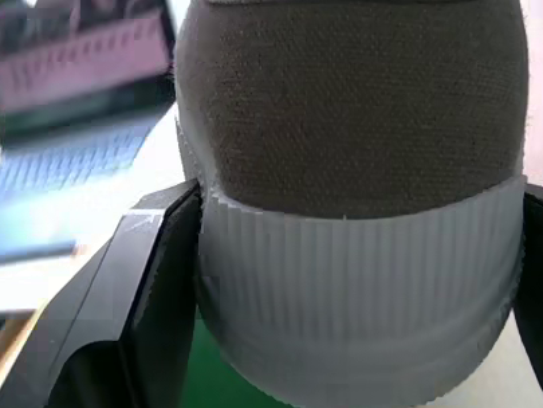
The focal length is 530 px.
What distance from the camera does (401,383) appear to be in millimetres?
79

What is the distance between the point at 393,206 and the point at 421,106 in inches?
0.54

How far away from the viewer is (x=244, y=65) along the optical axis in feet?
0.24

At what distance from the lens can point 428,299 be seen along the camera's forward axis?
0.242 feet

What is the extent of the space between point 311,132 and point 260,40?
0.01 meters

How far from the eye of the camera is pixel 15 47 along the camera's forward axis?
75.4 cm

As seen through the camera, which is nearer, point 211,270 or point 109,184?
point 211,270

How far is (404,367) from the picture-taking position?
0.08 m

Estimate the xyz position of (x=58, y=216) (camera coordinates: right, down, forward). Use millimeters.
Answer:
(-221, 13, 566)

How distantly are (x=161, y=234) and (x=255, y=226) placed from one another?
0.052 ft

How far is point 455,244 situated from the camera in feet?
0.24

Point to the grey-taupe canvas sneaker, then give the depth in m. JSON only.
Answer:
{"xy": [353, 89], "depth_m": 0.069}

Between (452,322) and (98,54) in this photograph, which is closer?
(452,322)

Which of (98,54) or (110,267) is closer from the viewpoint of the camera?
(110,267)

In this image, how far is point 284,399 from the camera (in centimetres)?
8.6

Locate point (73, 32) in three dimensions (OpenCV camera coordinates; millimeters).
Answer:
(-272, -236, 730)

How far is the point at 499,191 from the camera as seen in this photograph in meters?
0.07
